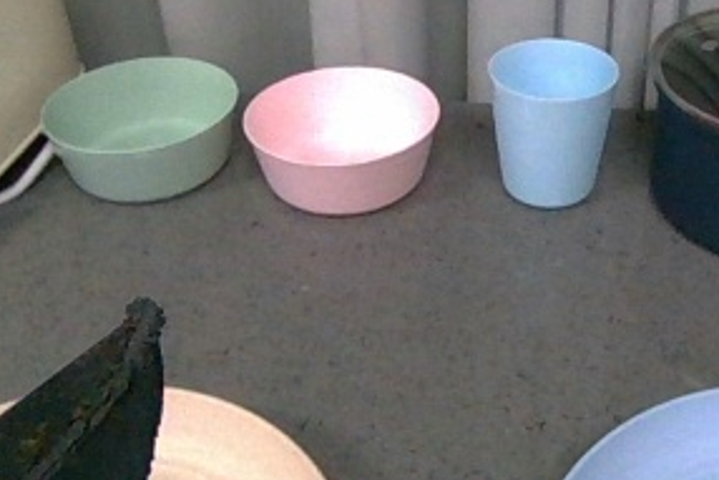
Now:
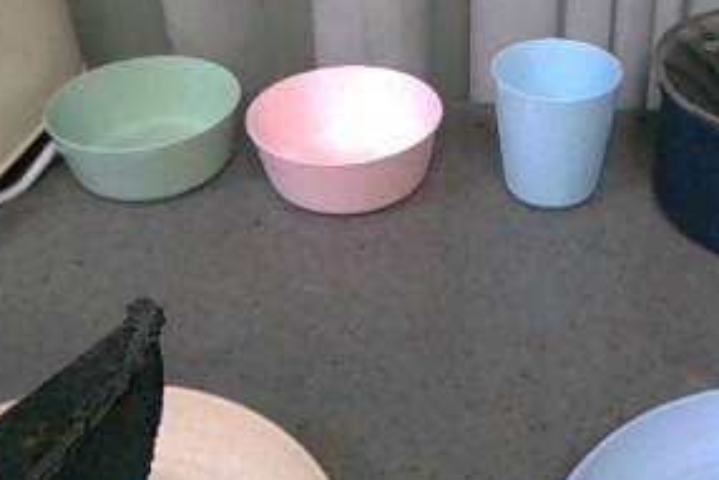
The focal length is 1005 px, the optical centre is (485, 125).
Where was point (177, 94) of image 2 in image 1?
[174, 95]
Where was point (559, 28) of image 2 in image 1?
[556, 28]
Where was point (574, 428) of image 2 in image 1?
[571, 428]
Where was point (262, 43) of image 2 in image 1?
[260, 44]
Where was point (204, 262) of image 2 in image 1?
[202, 263]
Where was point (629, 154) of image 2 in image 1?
[626, 154]
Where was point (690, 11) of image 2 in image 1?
[687, 10]
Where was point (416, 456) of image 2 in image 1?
[413, 456]
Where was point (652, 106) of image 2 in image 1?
[649, 106]
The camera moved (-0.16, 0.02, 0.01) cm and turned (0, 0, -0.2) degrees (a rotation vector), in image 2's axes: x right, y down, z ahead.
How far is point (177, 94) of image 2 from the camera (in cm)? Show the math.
In image 1: (174, 95)
Lens distortion: small
Without the rotation = (174, 95) rotated by (0, 0, 0.2) degrees = (174, 94)
Shift in x = 174 - 177 = -3 px, too small to triangulate
Depth: about 65.8 cm
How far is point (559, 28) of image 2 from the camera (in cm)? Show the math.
In image 1: (556, 28)
Lens distortion: small
Without the rotation = (556, 28) rotated by (0, 0, 0.2) degrees = (556, 28)
Shift in x = 556 - 559 = -3 px, too small to triangulate
Depth: about 67.7 cm
